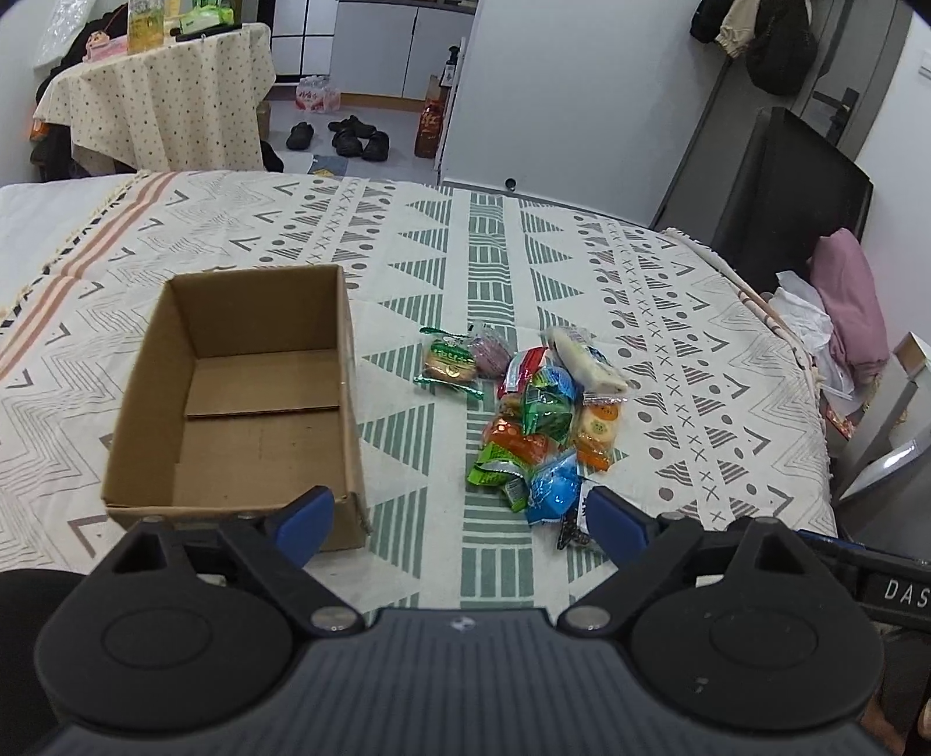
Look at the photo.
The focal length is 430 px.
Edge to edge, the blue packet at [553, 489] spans 3.9 cm.
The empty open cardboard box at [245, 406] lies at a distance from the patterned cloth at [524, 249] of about 41.5 cm.
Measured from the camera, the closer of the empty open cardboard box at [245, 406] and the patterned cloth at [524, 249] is the empty open cardboard box.
